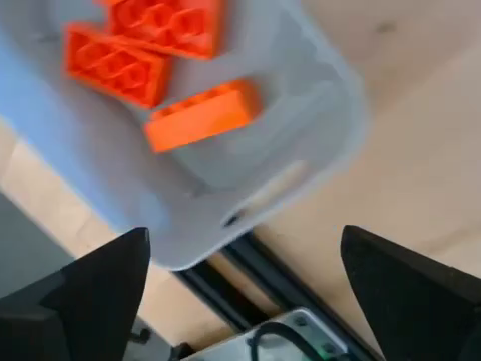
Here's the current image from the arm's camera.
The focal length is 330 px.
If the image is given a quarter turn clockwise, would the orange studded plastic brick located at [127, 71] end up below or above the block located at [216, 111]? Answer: above
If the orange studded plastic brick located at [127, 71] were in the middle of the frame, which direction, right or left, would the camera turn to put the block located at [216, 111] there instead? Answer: right
